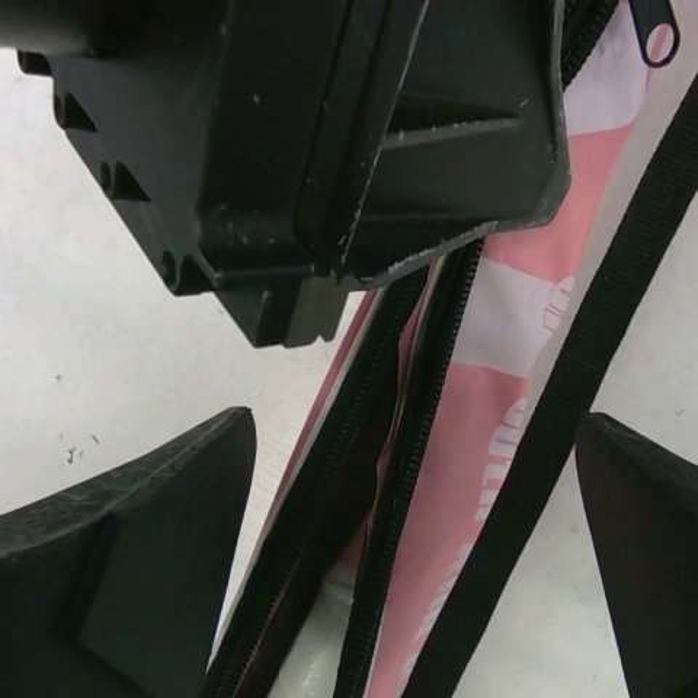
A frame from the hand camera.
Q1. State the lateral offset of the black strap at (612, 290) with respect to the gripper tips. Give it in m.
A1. It comes to 0.096m to the right.

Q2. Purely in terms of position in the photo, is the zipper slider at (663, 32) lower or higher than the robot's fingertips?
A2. In the photo, the zipper slider at (663, 32) appears higher than the robot's fingertips.

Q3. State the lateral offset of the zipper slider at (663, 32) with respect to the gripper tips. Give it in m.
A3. It comes to 0.052m to the right.

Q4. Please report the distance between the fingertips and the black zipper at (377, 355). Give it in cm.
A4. 2.1cm from the fingertips.

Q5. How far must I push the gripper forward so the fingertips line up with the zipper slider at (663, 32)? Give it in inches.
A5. 2.0in more.

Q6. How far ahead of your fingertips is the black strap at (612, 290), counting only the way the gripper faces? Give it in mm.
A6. Estimated 141mm.

